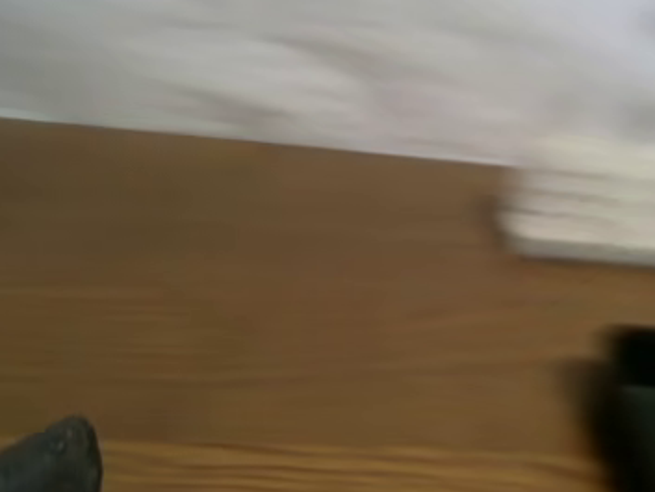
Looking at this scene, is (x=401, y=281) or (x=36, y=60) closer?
(x=401, y=281)

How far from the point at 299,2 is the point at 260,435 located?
0.411m

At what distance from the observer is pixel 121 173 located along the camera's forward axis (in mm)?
546

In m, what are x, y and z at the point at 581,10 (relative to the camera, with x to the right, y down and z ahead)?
(0.245, -0.228, 0.551)

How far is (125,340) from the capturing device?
0.368m

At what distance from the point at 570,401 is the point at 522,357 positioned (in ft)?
0.137

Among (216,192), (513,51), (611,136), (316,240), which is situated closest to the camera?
(316,240)

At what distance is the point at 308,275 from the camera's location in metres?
0.436

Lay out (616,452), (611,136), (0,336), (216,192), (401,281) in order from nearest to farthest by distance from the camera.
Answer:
(616,452) < (0,336) < (401,281) < (216,192) < (611,136)

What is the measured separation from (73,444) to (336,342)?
0.287 meters

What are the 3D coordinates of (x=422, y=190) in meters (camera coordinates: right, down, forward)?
(0.091, -0.053, 0.567)

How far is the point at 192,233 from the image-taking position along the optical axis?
474 mm

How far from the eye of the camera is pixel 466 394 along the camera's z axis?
0.345m

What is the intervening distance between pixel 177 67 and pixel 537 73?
0.359m

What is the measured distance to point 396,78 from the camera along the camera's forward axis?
1.956ft

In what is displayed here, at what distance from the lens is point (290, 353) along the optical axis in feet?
1.201

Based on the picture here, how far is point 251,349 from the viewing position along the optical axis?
1.205 feet

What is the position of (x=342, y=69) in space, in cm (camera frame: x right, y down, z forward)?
(1.6, -17.5, 59.5)

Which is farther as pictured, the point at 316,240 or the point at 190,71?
the point at 190,71

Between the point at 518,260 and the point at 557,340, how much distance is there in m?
0.098

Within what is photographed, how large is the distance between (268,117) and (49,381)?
14.28 inches

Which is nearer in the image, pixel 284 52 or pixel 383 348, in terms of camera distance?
pixel 383 348

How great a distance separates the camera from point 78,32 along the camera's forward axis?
23.23 inches
